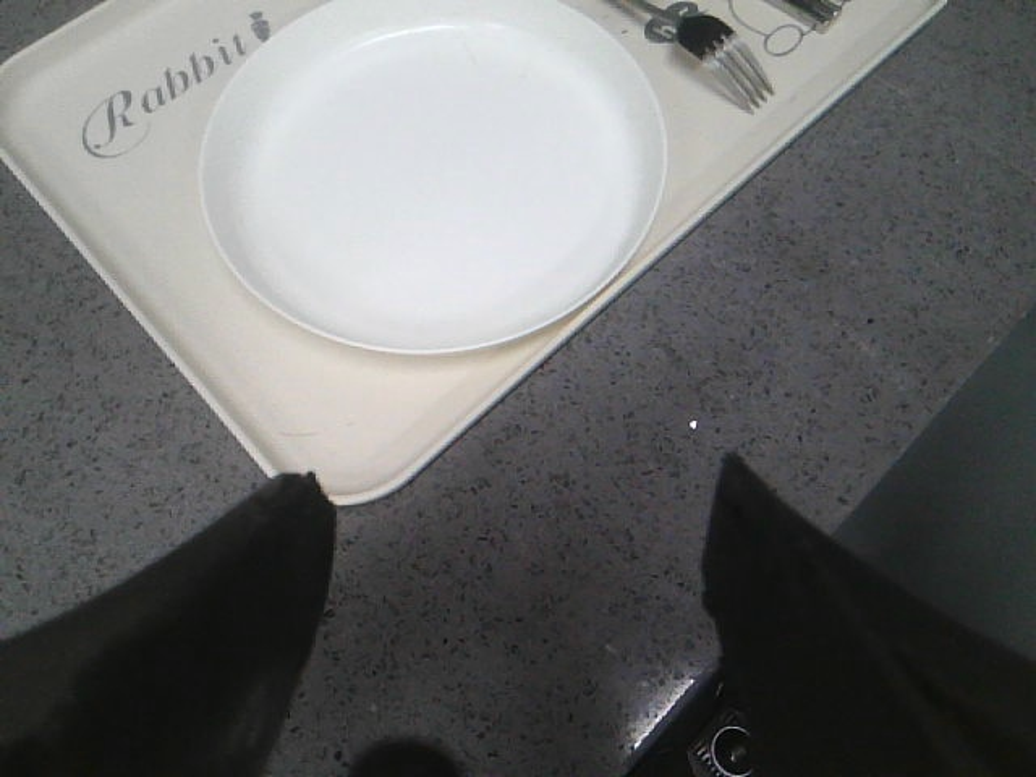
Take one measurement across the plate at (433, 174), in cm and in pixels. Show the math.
True span ≈ 18.3 cm
Edges: (199, 176), (664, 176)
Span in the image = 664 - 199 = 465 px
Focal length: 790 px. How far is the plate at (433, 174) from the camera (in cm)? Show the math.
Distance from the camera = focal length * true span / span in the image = 790 * 18.3 / 465 = 31.1 cm
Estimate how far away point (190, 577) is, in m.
0.081
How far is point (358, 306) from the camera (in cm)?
30.7
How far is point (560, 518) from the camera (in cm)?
27.4
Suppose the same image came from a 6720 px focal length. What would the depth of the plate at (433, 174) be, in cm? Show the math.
Distance from the camera = focal length * true span / span in the image = 6720 * 18.3 / 465 = 264.5 cm
